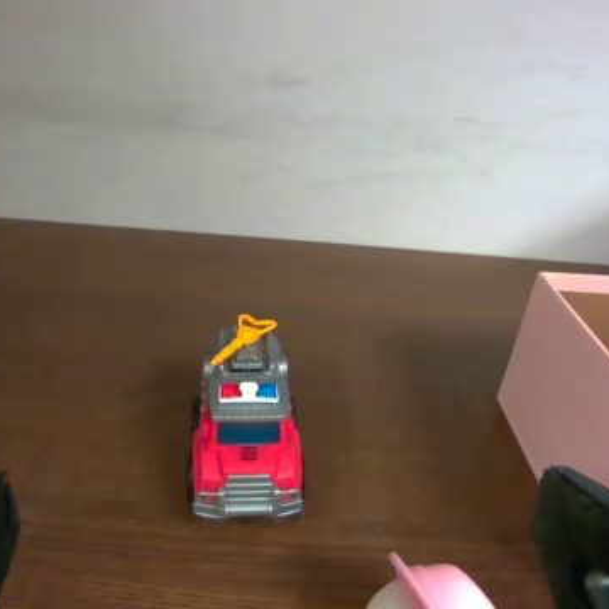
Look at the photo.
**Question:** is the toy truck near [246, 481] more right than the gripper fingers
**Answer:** no

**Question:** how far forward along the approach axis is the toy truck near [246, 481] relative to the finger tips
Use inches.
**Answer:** 5 inches

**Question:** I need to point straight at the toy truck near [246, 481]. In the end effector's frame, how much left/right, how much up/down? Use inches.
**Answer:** left 1 inch and down 5 inches

